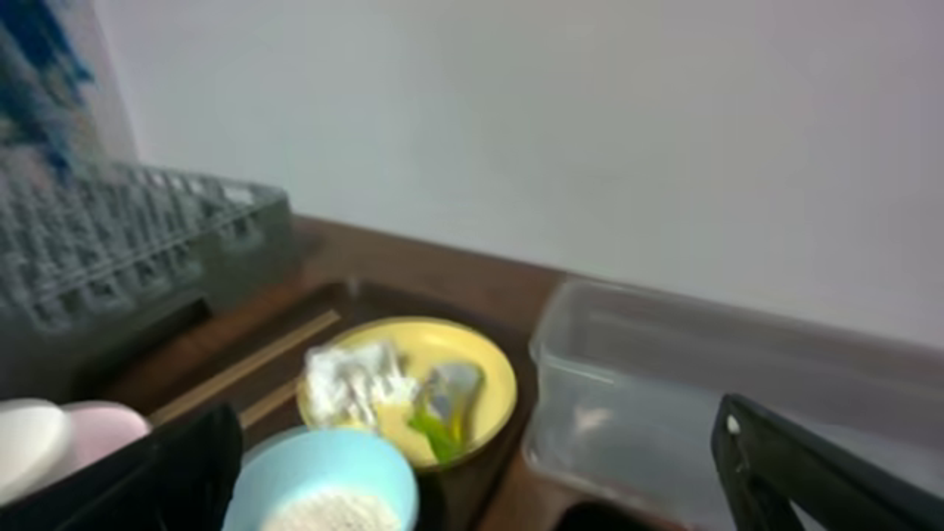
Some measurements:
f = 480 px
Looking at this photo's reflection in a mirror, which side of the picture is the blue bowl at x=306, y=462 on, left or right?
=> right
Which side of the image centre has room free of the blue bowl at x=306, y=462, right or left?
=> right
